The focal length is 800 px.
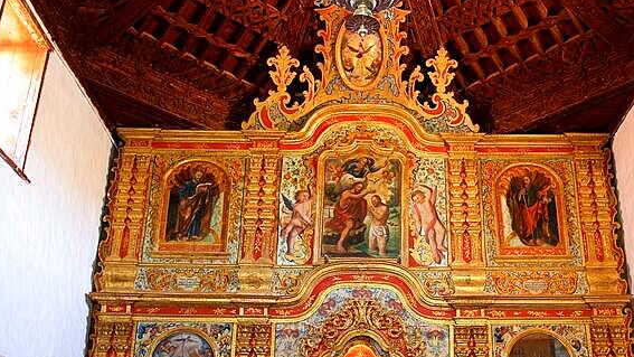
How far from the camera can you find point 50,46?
10.3 m

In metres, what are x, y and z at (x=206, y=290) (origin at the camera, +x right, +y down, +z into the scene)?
(-1.55, 1.57, 11.44)

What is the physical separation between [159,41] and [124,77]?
2.39 ft

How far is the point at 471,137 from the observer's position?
12211mm

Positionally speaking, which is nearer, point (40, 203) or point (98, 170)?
point (40, 203)

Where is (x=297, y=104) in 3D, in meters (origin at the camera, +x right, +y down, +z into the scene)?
(-0.29, -1.16, 12.70)

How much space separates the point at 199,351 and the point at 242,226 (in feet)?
6.21

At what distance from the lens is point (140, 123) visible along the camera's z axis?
12.6m

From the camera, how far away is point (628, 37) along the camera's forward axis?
422 inches

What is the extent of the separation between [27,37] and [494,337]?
7190 millimetres

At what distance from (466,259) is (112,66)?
5.76 meters

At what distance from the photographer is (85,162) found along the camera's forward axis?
11.4 metres

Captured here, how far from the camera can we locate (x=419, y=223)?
38.9 feet

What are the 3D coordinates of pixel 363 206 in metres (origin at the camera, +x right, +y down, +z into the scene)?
(0.70, 0.42, 11.94)

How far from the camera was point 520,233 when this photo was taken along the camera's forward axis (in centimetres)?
1168

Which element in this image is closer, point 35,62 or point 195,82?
point 35,62

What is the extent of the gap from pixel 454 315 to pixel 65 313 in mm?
5188

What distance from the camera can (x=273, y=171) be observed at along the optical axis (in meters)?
12.2

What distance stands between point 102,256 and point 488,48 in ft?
21.3

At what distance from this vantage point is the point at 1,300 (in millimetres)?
8874

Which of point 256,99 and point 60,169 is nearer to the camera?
point 60,169
